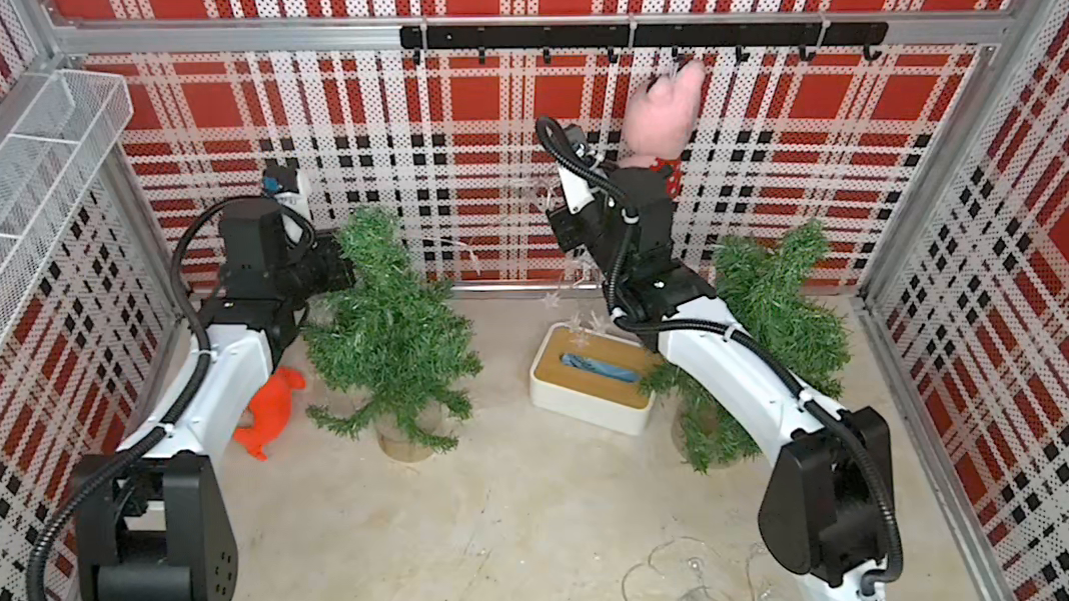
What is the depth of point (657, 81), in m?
0.91
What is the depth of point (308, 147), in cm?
106.8
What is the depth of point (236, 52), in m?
0.95
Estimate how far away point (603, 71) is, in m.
0.99
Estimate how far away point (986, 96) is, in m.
0.96
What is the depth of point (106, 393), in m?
1.07
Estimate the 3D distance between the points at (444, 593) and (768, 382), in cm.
49.0
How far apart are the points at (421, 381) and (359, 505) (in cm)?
22.9
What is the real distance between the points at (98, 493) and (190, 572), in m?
0.08
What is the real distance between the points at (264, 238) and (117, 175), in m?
0.49
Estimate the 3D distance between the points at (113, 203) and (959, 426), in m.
1.28
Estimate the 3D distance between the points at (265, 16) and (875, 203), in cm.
93.2
